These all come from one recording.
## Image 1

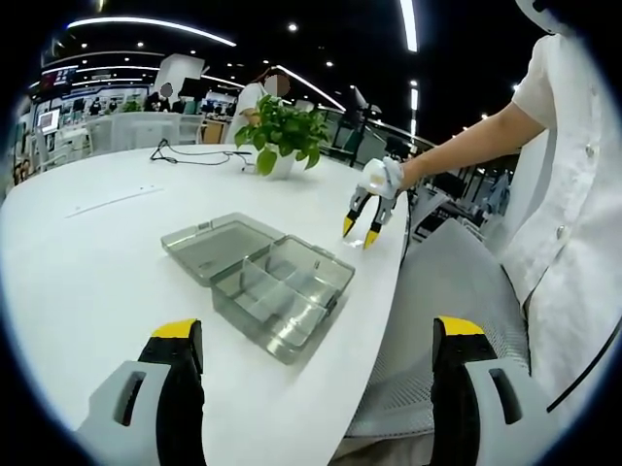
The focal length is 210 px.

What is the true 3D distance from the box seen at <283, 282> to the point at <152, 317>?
18.5 centimeters.

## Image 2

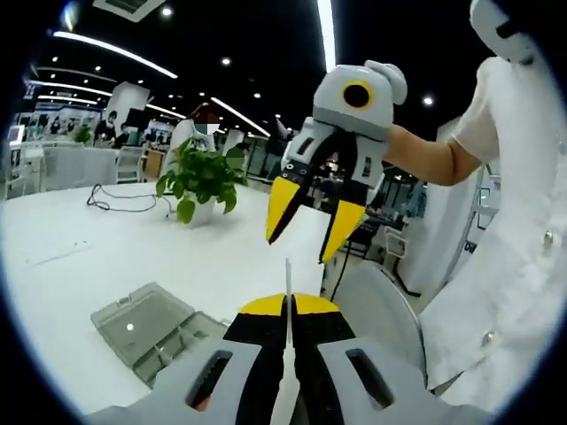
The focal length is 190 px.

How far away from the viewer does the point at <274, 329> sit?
6.9 centimeters.

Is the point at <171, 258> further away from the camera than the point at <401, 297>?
Yes.

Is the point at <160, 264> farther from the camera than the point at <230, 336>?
Yes.

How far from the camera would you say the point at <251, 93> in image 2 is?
378.3 centimeters.

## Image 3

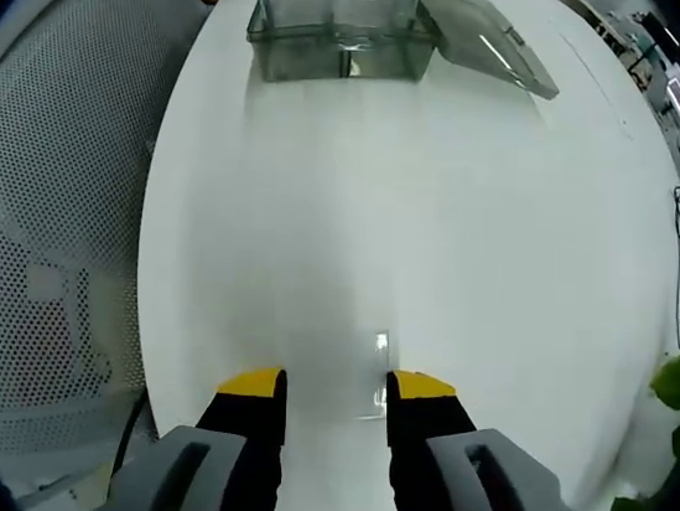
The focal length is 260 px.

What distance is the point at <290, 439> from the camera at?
11.2 centimeters.

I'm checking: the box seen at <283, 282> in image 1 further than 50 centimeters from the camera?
No.

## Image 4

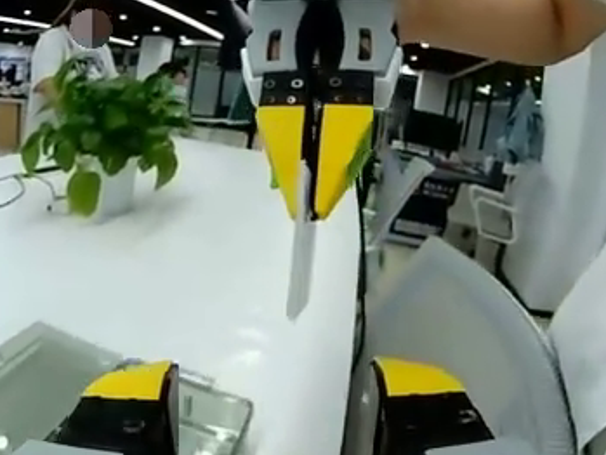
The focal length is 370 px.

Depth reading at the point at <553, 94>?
202.0 centimeters.

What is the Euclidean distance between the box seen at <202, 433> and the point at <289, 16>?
30.8 centimeters.

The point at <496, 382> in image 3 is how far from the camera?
11.9 centimeters.

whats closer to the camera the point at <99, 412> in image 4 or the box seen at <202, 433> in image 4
The point at <99, 412> in image 4.

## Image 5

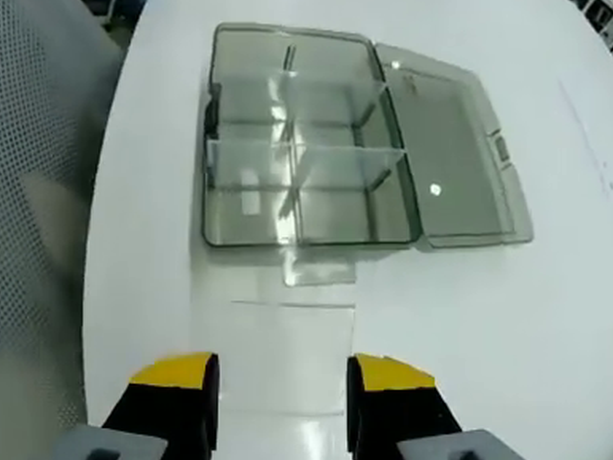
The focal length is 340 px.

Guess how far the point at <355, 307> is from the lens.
20.4 centimeters.

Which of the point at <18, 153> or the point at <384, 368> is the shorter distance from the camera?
The point at <384, 368>.

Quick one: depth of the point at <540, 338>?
22.8 centimeters.

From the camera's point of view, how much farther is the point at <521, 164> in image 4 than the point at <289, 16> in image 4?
215.8 centimeters.

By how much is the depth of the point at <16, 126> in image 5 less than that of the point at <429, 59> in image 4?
465.9 centimeters.

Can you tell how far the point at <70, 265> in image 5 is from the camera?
18.3 centimeters.

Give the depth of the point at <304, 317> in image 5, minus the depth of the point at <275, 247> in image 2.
-49.7 centimeters.

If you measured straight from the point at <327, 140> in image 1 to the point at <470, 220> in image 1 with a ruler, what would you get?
263.4 centimeters.

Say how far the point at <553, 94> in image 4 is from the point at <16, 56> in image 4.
621.0 centimeters.

